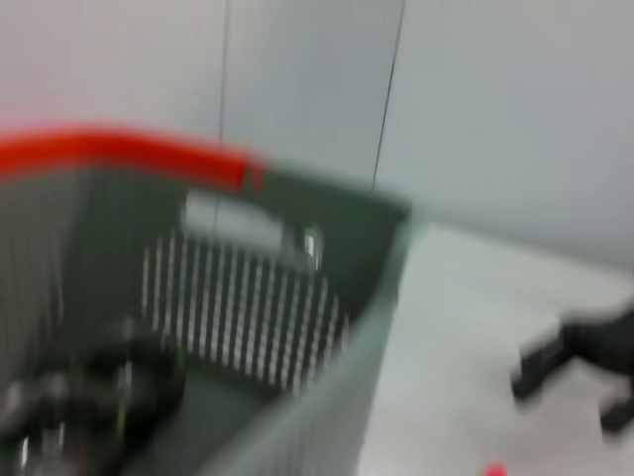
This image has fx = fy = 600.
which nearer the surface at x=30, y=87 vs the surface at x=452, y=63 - The surface at x=30, y=87
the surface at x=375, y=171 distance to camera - 964 mm
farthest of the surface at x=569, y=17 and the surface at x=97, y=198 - The surface at x=569, y=17
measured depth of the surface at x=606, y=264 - 867 mm
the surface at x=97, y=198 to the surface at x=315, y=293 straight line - 167 mm
